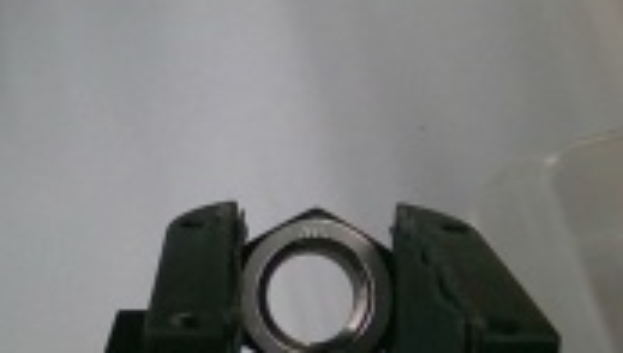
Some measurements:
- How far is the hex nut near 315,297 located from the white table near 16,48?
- 137 mm.
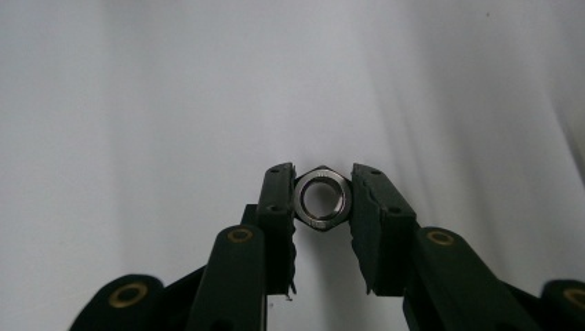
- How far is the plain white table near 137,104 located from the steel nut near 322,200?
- 102 mm.
